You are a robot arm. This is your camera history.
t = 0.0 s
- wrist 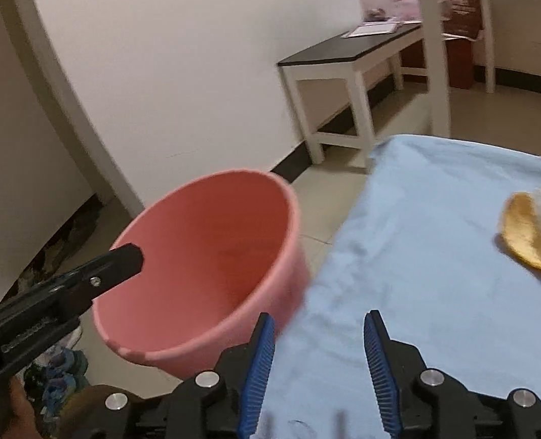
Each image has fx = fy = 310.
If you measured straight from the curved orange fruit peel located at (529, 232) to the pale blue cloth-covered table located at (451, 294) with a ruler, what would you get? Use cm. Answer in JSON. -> {"value_cm": 8.9}
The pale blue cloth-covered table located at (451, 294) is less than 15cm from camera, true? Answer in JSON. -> {"value": false}
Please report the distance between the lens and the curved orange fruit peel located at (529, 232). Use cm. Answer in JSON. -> {"value_cm": 18.1}
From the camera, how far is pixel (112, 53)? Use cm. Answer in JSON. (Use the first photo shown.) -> {"value_cm": 63.7}
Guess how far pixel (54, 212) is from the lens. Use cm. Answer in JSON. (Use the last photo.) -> {"value_cm": 165.5}
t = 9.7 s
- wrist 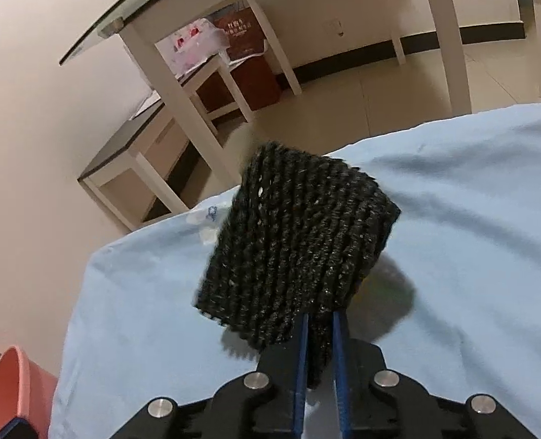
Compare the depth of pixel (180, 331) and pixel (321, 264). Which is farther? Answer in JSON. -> {"value": "pixel (180, 331)"}
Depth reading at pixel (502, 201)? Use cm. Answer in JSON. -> {"value_cm": 13.1}
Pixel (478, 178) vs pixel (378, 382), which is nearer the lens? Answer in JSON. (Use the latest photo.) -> {"value": "pixel (378, 382)"}
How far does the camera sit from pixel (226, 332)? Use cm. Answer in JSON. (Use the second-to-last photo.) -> {"value_cm": 18.9}
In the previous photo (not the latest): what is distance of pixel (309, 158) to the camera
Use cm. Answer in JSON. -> {"value_cm": 126.2}
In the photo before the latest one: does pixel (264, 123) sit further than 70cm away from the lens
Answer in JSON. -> {"value": true}
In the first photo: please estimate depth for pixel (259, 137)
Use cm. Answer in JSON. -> {"value_cm": 106.5}
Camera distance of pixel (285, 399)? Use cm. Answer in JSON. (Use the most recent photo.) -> {"value_cm": 7.2}
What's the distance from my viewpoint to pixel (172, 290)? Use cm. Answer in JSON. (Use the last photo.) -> {"value_cm": 22.0}
